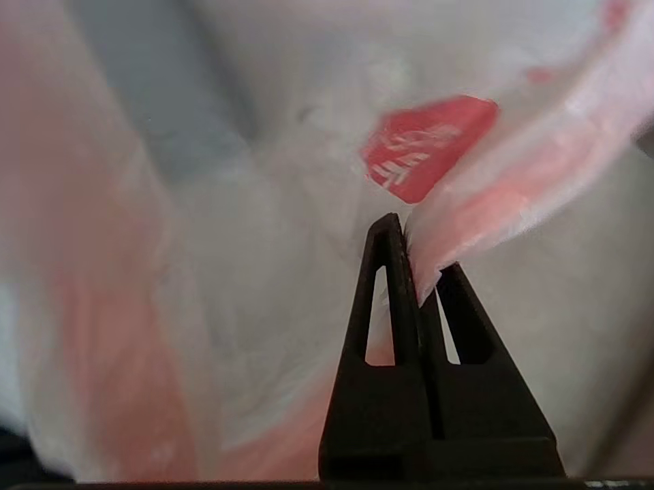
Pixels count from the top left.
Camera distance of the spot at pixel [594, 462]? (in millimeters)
951 mm.
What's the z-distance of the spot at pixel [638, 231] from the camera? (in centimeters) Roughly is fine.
62 cm.
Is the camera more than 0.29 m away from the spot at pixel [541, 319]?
Yes.
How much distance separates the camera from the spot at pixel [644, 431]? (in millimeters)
843 mm.
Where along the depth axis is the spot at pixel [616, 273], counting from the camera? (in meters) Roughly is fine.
0.65 m.
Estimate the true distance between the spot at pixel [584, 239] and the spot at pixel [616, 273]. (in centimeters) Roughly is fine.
12 cm.
